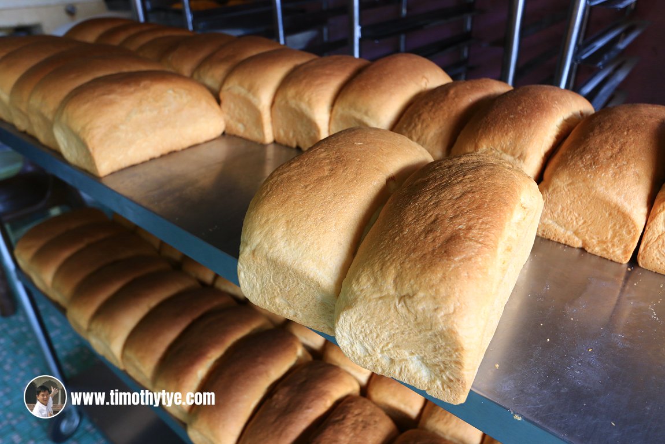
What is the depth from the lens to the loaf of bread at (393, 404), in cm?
108.1
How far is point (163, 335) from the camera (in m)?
1.289
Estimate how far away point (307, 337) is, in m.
1.250
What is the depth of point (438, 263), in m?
0.562
